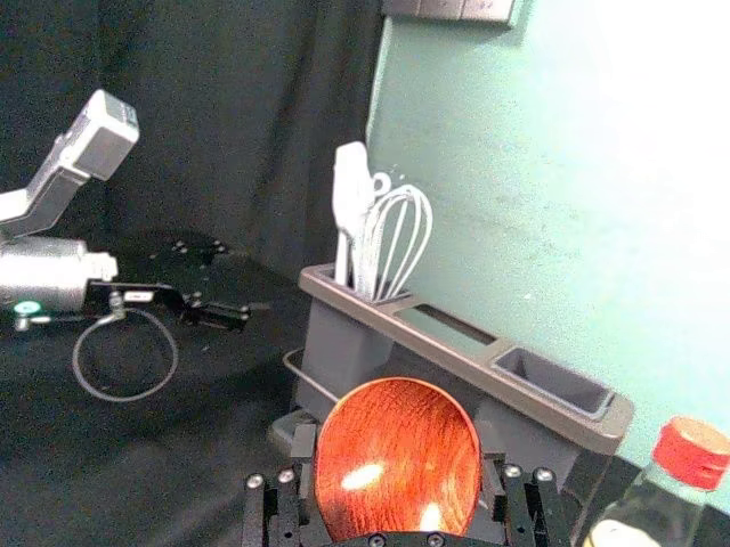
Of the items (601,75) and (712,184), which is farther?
(601,75)

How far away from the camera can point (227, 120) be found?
0.81 m

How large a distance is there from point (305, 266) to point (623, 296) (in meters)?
0.62

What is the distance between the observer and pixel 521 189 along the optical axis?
78.8cm

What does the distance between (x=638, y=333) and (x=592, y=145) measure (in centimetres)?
31.0

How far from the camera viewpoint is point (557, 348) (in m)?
0.80

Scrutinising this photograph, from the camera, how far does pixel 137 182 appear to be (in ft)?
2.54

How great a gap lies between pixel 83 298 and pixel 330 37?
69.6cm

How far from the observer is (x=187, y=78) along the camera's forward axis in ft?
2.45

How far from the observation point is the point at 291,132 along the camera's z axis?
2.903 ft

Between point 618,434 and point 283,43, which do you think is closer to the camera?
point 618,434

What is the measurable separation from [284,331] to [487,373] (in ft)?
1.20

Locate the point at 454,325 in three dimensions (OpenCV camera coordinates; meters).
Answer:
(0.065, 0.037, 0.322)

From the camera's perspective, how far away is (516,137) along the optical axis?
779 mm

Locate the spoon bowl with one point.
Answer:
(398,462)

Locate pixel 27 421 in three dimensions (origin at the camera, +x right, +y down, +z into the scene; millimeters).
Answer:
(-270, 118, 357)

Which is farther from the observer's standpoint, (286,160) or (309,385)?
(286,160)

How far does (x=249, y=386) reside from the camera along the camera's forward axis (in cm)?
45.8
